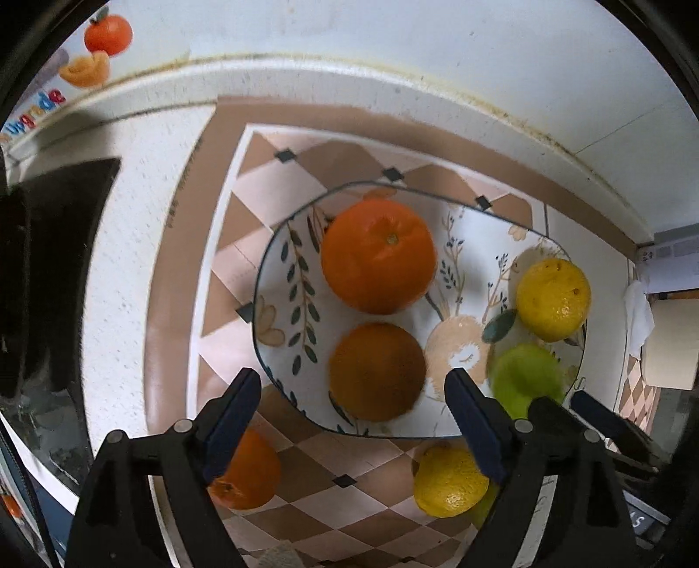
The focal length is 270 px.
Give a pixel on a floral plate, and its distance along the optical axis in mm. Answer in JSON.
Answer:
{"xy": [280, 306], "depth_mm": 156}

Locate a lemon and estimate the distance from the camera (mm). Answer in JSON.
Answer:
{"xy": [553, 299], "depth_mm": 141}

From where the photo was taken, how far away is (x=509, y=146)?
19.2 cm

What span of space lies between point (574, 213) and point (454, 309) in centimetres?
21.5

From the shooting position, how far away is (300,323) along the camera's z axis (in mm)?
164

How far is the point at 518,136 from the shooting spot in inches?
6.85

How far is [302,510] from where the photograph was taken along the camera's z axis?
0.544 feet

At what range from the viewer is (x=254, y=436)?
0.147m

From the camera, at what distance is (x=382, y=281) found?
0.128 m

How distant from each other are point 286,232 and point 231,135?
115mm

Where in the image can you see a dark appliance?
[48,271]

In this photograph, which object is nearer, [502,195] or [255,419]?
[255,419]

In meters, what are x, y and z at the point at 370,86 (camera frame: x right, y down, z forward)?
(0.014, -0.163, 0.161)

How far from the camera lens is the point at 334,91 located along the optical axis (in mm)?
170

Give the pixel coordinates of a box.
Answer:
(669,337)

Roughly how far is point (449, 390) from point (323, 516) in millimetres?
167

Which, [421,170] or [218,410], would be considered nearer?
[218,410]

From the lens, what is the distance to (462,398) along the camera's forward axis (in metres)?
0.095

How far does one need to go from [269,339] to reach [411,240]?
9.5cm

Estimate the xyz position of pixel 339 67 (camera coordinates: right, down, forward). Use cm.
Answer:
(-1.0, -17.3, 14.7)

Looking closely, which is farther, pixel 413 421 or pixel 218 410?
pixel 413 421

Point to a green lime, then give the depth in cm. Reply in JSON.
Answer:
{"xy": [527, 376], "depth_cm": 13.9}
